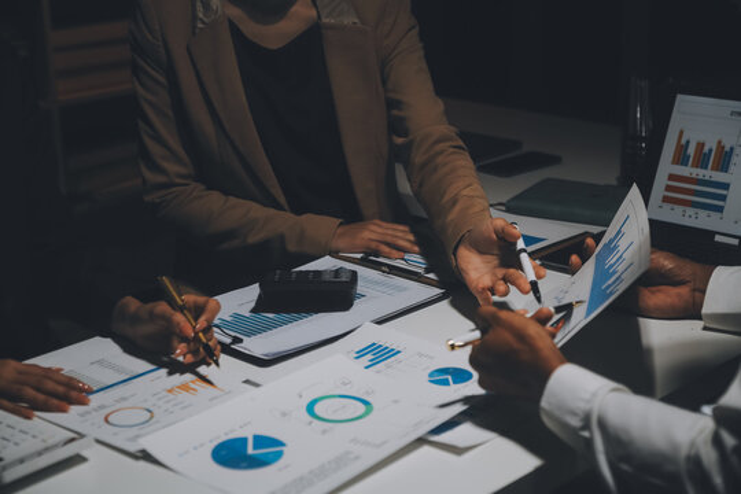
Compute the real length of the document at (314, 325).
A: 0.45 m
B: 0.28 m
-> B
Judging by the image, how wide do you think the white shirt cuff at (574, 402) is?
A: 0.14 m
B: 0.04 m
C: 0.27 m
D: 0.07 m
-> D
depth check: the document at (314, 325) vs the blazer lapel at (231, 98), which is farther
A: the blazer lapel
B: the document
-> A
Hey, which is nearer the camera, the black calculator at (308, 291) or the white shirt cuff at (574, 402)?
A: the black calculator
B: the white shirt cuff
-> B
